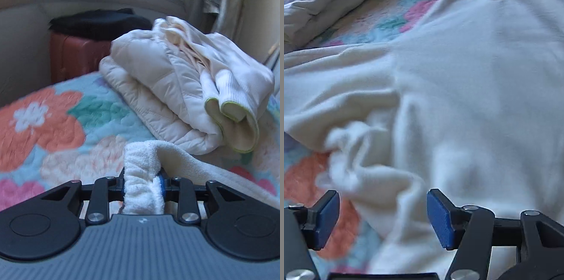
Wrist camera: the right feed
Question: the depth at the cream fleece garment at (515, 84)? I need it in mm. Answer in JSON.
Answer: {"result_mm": 289}

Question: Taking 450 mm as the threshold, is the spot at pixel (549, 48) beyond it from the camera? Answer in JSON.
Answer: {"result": false}

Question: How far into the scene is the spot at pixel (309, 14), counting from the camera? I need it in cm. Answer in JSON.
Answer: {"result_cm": 52.9}

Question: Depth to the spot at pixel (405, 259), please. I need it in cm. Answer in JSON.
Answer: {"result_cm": 19.9}

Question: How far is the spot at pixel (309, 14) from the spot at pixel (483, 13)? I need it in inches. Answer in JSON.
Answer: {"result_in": 15.0}

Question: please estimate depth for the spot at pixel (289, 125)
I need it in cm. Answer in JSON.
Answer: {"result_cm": 33.7}

